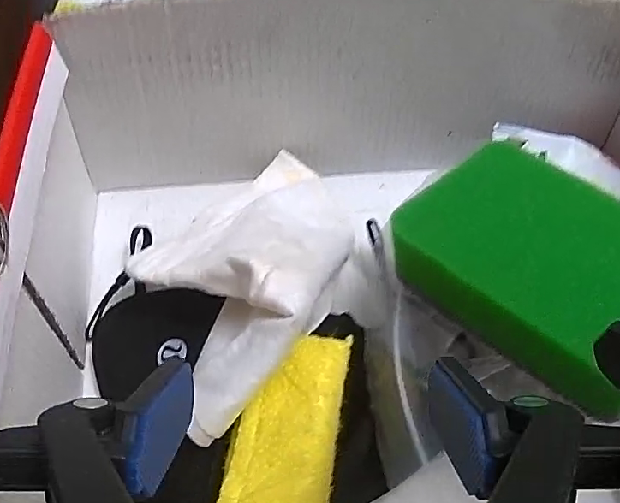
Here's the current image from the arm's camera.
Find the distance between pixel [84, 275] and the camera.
27.6 cm

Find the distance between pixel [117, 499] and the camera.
7.1 cm

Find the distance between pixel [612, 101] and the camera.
29.4 cm

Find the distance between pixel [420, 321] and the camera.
23.1 cm

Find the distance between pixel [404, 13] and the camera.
25.2 cm

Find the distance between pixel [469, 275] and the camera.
20.7 cm

